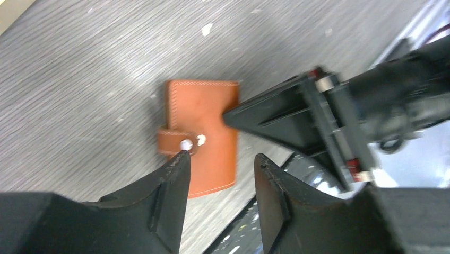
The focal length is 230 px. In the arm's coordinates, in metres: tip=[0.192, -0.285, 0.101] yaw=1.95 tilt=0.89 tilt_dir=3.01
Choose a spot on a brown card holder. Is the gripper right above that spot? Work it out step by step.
Brown card holder: pixel (196, 132)
Going straight down, the gripper lands at: (190, 143)
Offset right in the picture: about 0.006 m
Offset up in the picture: about 0.008 m
Picture right, in the arm's axes = (cos(yaw), sin(yaw)) = (cos(1.95), sin(1.95)) = (-0.370, 0.929)
Picture up, in the arm's axes = (-sin(yaw), cos(yaw)) = (-0.929, -0.370)
Move = offset right * picture right + offset up * picture up = 0.006 * (-0.370, 0.929) + 0.008 * (-0.929, -0.370) = (-0.010, 0.003) m
New position = tip + move = (0.192, -0.285) + (-0.010, 0.003) = (0.182, -0.282) m
Length of the move = sqrt((-0.010)^2 + 0.003^2) = 0.010 m
Lined up (within 0.02 m)? 0.010 < 0.02, so yes
